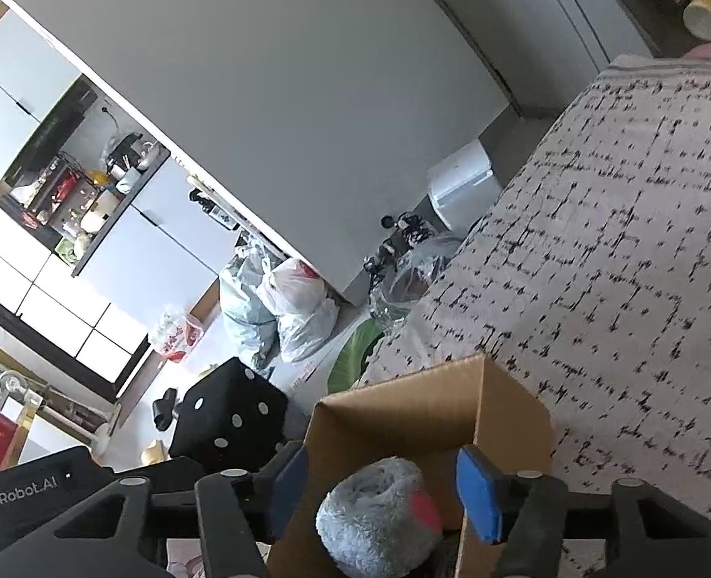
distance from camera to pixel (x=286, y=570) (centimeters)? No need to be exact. approx. 27 centimeters
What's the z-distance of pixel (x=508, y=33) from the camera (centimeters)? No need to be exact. approx. 122 centimeters
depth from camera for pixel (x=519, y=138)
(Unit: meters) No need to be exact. approx. 1.44 meters
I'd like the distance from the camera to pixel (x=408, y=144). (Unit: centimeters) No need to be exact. approx. 140 centimeters
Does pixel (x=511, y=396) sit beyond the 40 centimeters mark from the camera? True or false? false
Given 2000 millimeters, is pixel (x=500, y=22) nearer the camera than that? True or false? true
